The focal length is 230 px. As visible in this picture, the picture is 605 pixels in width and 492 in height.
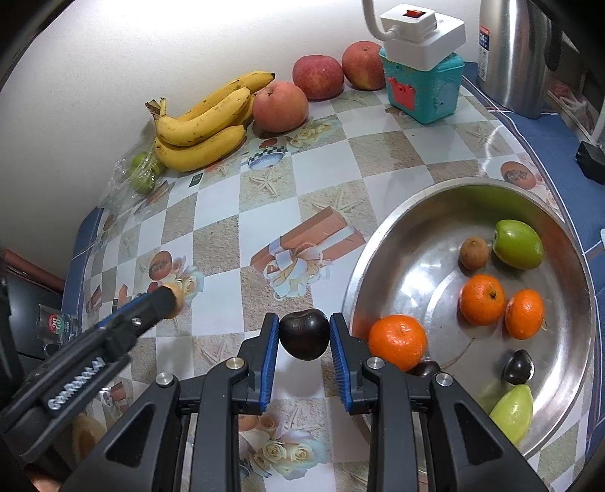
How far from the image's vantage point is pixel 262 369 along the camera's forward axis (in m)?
0.08

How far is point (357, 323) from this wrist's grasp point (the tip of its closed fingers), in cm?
4.0

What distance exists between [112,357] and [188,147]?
32.1 cm

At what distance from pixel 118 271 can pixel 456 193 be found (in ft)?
1.54

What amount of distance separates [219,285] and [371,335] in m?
0.15

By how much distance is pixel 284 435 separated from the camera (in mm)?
155

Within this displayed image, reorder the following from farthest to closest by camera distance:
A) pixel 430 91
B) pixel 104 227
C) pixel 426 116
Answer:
1. pixel 104 227
2. pixel 426 116
3. pixel 430 91

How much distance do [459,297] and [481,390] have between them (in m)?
0.08

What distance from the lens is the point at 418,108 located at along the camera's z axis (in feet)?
0.64

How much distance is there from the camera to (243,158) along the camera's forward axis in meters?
0.28

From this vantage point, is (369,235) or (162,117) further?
(162,117)

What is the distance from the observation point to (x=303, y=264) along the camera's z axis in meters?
0.20

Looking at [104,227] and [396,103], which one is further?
[104,227]

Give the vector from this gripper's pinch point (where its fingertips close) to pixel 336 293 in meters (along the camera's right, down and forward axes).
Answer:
(0.028, -0.010, 0.056)

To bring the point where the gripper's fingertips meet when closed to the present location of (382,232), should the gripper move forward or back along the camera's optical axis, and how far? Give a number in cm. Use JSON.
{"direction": "forward", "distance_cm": 2.6}

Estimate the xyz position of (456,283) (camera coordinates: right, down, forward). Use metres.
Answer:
(0.124, 0.018, 0.154)

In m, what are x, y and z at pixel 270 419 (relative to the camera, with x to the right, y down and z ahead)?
(-0.026, 0.136, 0.164)

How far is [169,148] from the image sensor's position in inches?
11.60

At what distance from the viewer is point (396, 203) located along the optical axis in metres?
0.19

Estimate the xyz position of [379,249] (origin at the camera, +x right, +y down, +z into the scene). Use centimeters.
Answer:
(5.4, -0.7, 15.4)

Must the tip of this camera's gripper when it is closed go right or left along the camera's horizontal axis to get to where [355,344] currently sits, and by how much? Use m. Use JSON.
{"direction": "right", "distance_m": 0.022}

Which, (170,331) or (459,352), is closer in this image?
(459,352)

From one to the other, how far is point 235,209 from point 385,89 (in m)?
0.27

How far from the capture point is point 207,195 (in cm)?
27.5

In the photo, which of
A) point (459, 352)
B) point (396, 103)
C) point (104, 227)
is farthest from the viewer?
point (104, 227)

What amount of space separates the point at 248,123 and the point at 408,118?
23.0 cm

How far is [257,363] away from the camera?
0.08 metres
